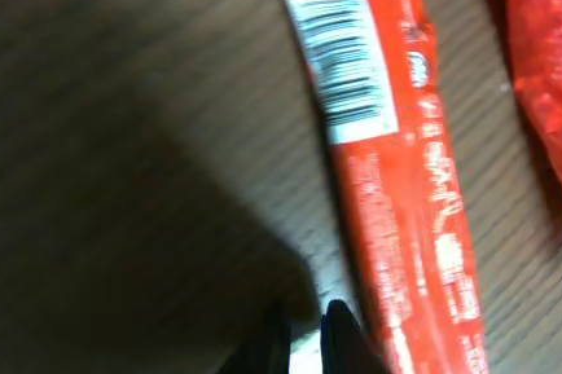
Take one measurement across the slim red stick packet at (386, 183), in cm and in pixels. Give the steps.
Real size ~ 2.8 cm
Opposite edges: (342, 194), (453, 167)
Apparent size = sqrt((453 - 342)**2 + (194 - 167)**2) = 114 px
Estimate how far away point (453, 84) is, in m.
0.108
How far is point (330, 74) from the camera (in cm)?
9.2
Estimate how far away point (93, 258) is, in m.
0.083
